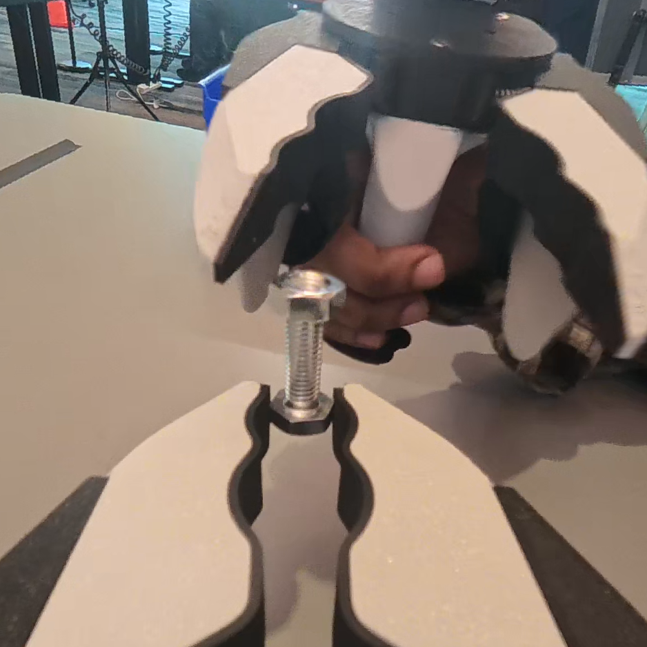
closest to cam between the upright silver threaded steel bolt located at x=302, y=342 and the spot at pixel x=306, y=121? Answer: the upright silver threaded steel bolt located at x=302, y=342
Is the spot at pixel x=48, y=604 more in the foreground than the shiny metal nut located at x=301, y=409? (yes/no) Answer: yes
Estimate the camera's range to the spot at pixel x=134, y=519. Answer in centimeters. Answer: roughly 8.0 cm
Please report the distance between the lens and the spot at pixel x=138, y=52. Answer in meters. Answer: roughly 4.215 m
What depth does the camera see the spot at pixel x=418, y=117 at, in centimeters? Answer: roughly 19.1 cm
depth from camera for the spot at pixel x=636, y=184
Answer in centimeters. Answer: roughly 13.8 cm
